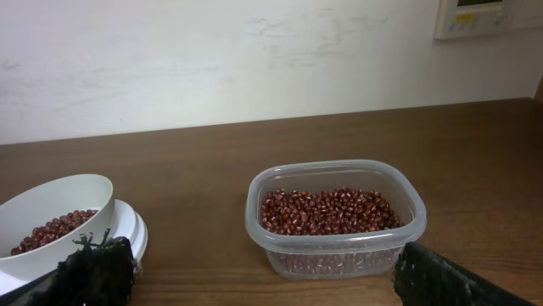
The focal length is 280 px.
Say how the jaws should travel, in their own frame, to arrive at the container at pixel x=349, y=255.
right 2.7 inches, down 4.1 inches, forward 4.1 inches

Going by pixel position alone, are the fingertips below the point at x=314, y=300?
no

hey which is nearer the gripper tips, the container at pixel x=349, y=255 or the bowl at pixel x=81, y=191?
the container

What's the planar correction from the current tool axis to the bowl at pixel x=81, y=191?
left 8.8 inches, down 4.1 inches

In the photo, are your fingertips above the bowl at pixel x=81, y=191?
no

